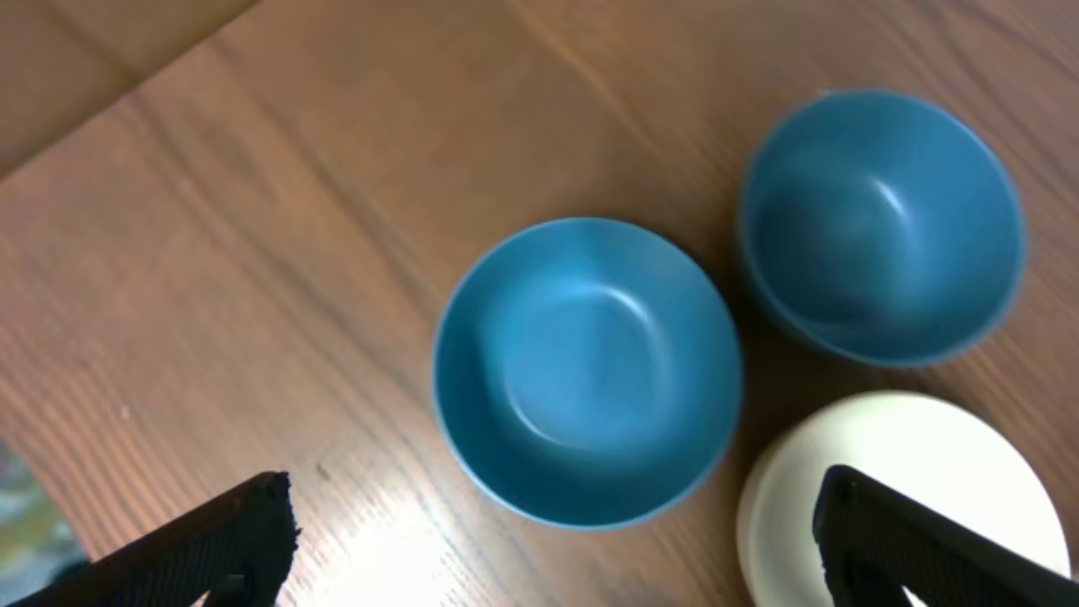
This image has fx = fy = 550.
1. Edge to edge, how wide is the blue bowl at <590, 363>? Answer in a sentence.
The width across the blue bowl at <590, 363> works out to 0.170 metres.
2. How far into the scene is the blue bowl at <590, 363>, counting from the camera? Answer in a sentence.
From the look of it, the blue bowl at <590, 363> is 0.359 metres from the camera.
